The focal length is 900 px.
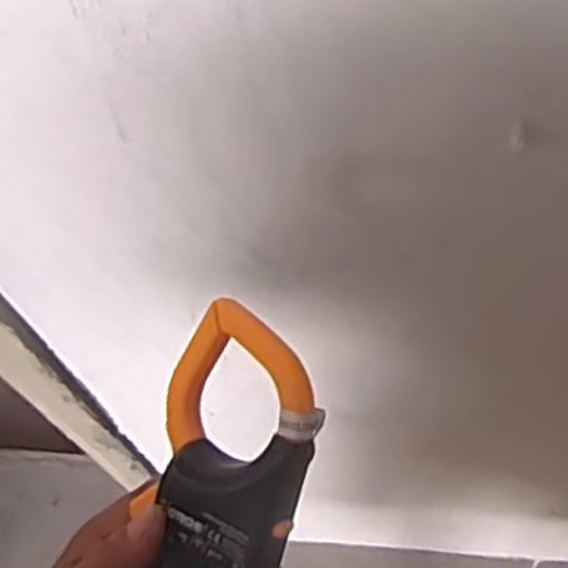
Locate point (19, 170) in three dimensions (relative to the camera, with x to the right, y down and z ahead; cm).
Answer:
(-15.8, -6.7, 56.4)

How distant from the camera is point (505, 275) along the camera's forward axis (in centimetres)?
59.8

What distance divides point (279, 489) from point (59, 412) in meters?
0.591

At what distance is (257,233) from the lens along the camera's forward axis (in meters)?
0.598

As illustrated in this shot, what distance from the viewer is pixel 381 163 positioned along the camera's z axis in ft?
1.628

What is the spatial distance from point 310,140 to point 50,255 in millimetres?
247

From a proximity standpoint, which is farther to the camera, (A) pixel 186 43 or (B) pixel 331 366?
(B) pixel 331 366

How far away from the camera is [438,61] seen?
1.379 feet

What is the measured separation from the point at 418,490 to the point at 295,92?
0.824 m

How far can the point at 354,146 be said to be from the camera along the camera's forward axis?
1.605 ft

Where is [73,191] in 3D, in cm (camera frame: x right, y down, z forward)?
(-13.1, -5.7, 58.1)

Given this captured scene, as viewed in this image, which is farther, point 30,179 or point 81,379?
point 81,379

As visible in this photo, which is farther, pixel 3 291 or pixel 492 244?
pixel 3 291

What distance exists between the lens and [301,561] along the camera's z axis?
153.2 centimetres

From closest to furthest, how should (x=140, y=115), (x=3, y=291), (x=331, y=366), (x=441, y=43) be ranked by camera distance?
1. (x=441, y=43)
2. (x=140, y=115)
3. (x=3, y=291)
4. (x=331, y=366)

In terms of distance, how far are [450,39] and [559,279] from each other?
9.84 inches

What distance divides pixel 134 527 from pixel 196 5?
243 mm

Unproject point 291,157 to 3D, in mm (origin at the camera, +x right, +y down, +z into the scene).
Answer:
(5, -70, 510)

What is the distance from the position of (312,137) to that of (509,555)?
119.9 cm

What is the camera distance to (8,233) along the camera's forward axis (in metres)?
0.633

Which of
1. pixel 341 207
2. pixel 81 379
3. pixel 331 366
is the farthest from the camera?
pixel 81 379

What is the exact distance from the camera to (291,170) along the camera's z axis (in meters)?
0.523

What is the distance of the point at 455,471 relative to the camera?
107.9 centimetres
